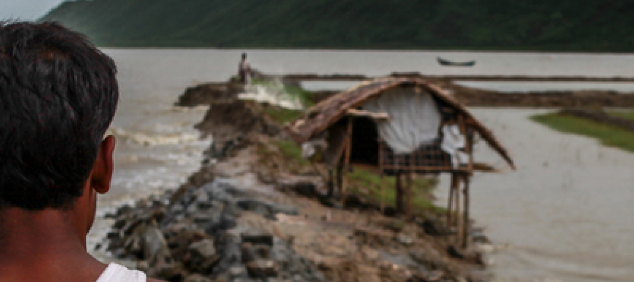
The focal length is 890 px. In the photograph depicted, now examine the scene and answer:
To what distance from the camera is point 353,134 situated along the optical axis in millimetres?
17275

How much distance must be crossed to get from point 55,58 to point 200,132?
112ft

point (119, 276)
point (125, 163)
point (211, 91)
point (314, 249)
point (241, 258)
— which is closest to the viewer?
point (119, 276)

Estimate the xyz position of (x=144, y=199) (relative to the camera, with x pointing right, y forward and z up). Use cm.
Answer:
(-361, 1913, -126)

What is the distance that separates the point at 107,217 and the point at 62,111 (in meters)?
16.4

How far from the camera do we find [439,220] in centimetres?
1654

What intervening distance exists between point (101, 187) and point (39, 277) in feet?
0.84

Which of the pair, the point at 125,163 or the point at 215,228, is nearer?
the point at 215,228

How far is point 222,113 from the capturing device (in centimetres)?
3484

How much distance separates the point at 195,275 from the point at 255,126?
61.6ft

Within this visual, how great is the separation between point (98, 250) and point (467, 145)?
6469 millimetres

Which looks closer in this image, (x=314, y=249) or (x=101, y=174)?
(x=101, y=174)

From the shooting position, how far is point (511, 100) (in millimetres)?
48089

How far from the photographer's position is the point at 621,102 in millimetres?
46754

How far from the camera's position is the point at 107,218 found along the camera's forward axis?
17466 millimetres

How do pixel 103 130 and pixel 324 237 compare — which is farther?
pixel 324 237

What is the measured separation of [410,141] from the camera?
50.4ft

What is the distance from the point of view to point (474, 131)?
53.2 ft

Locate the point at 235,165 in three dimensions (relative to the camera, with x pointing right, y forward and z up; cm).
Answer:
(-171, 1914, -53)

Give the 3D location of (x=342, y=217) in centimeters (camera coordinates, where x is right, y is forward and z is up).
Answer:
(45, 1502, -129)

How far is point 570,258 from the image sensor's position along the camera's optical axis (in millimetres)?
13952

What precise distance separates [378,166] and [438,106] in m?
1.48

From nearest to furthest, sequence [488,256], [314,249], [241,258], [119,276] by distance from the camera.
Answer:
[119,276]
[241,258]
[314,249]
[488,256]
